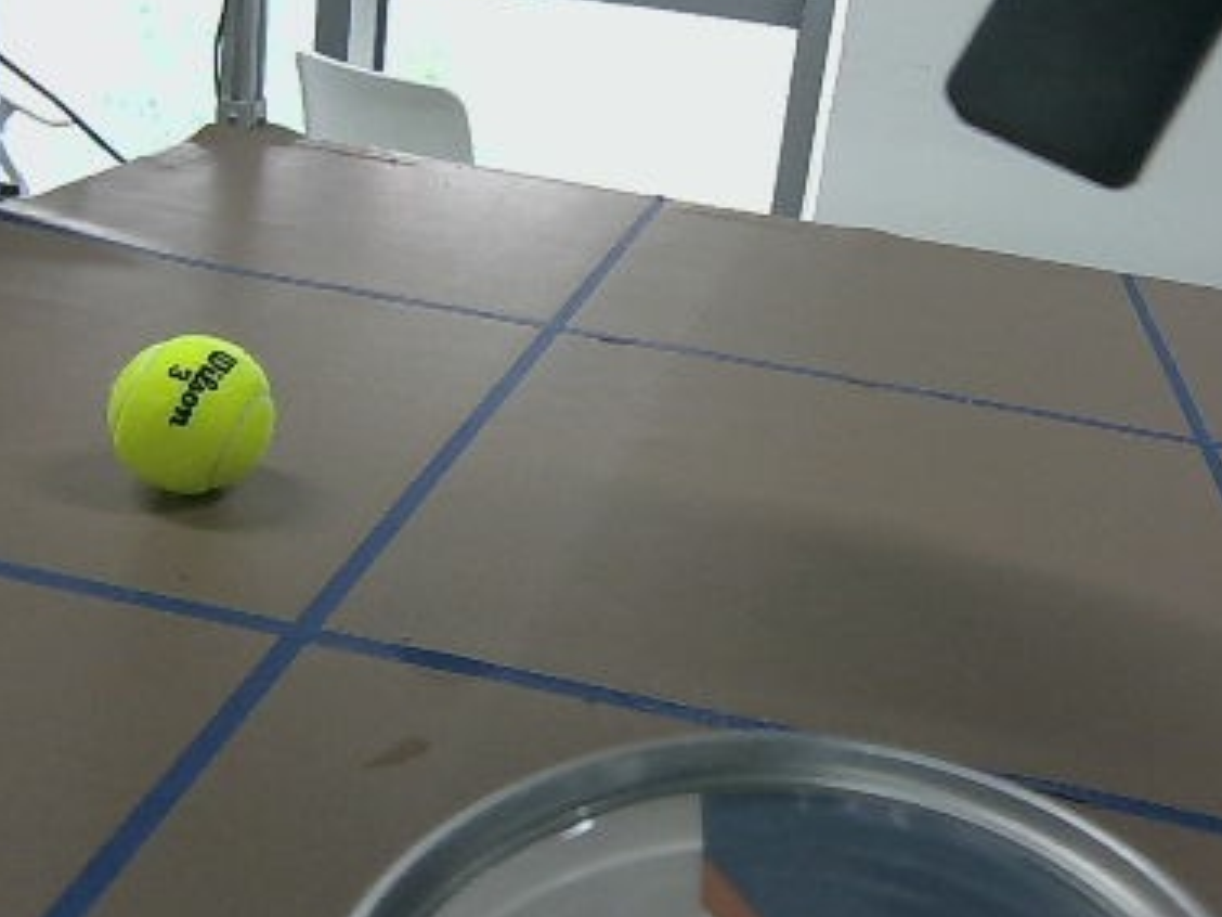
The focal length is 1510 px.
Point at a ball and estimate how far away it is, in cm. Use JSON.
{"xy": [193, 414], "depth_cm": 62.9}
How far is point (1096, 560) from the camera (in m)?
0.719
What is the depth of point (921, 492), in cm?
76.7
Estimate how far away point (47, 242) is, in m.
0.965
